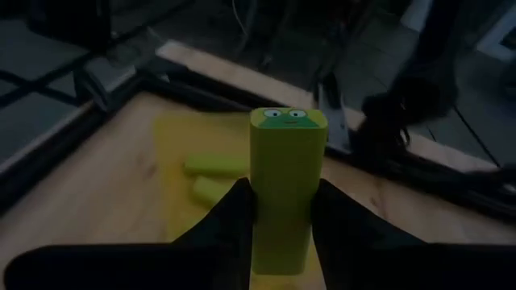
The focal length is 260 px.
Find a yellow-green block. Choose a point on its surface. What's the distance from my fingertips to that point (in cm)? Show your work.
Where the fingertips would meet: at (284, 193), depth ≈ 11.0 cm
Yellow-green block: at (289, 130), depth ≈ 8.2 cm
Ahead = object depth - fingertip depth = 8.2 - 11.0 = -2.8 cm
Right of the fingertips ≈ -0.1 cm
Down from the fingertips ≈ -2.4 cm
Distance = √(ahead² + right² + down²) = √((-2.8)² + (-0.1)² + (-2.4)²) = 3.7 cm
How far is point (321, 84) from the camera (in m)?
0.549
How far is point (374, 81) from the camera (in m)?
3.023
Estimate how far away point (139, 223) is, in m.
0.249
